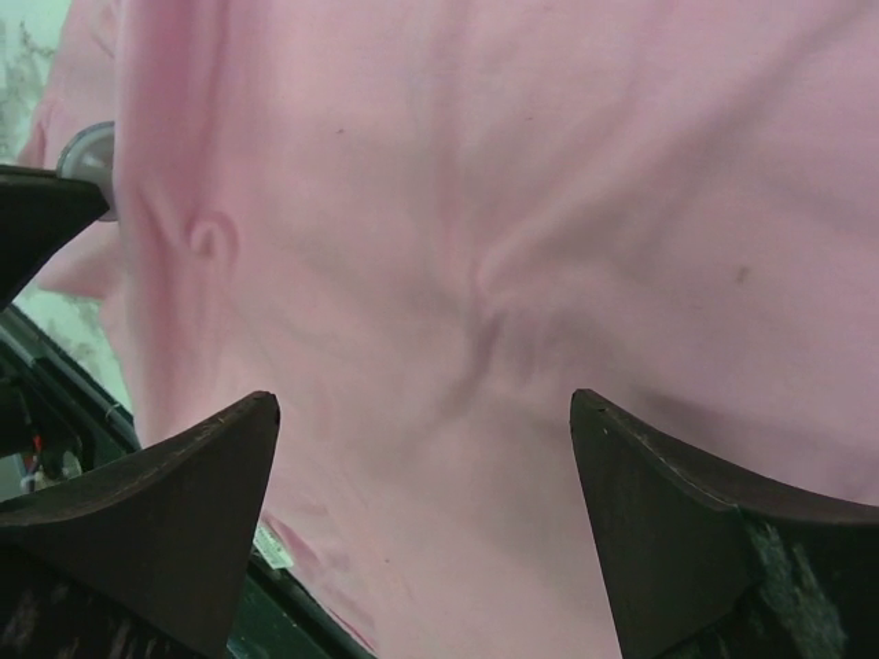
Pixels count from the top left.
### left or right of the gripper, the shirt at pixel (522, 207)?
right

### I need to line up with the brooch. How far sideways? Use centimeters. Roughly is fine. Digits only. Use signs: + is left.
+13

### How far does the arm still need to advance before the fingertips are even with the shirt? Use centimeters. Roughly is fine. Digits only.
6

### How much does the wrist need to advance for the fingertips to be even with the brooch? Use centimeters. Roughly is fine. Digits only.
11

